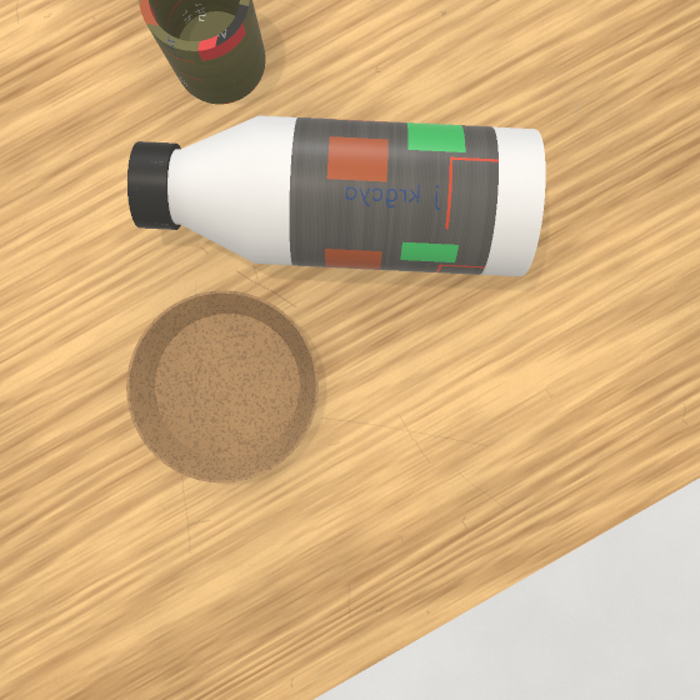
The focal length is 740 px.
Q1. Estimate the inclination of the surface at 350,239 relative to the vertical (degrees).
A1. Approx. 42 degrees

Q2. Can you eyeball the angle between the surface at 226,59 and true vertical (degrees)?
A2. Approx. 0 degrees

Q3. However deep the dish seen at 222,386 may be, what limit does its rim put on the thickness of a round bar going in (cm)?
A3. Approx. 6.8cm

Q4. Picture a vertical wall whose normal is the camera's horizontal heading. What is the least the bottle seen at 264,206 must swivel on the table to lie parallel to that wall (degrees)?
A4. Approx. 3 degrees

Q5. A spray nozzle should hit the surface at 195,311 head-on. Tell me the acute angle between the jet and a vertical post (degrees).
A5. Approx. 58 degrees

